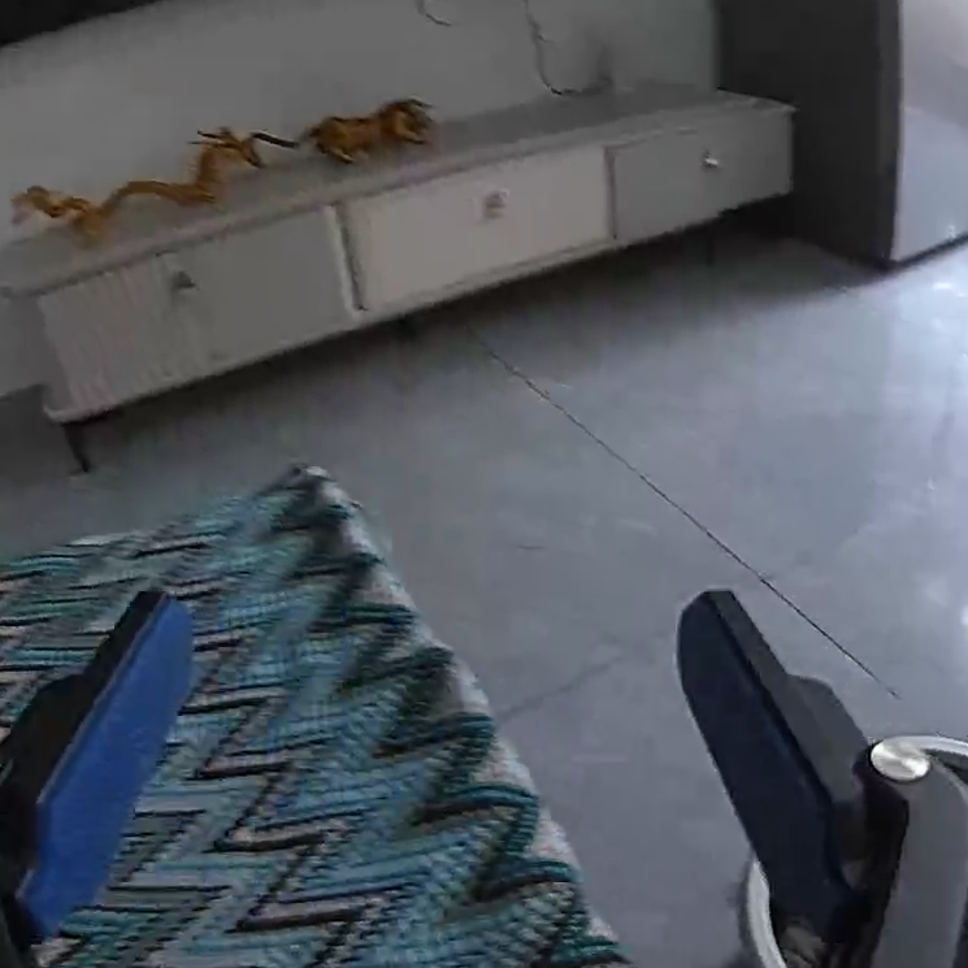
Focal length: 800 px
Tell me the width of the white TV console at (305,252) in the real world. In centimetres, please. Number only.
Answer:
31.0
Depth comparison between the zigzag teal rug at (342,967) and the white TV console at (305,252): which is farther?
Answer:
white TV console
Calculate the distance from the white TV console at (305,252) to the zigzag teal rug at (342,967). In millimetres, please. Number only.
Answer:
1323
